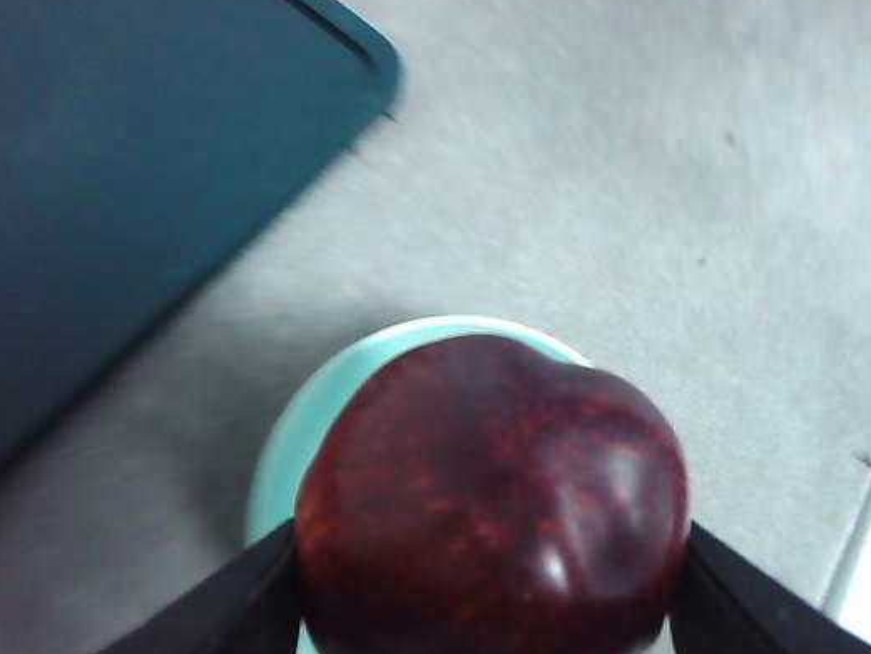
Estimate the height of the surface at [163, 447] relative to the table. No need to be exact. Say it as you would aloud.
Zero millimetres.
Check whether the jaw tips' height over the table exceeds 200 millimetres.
No.
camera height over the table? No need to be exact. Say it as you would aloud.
Two hundred sixty-six millimetres.
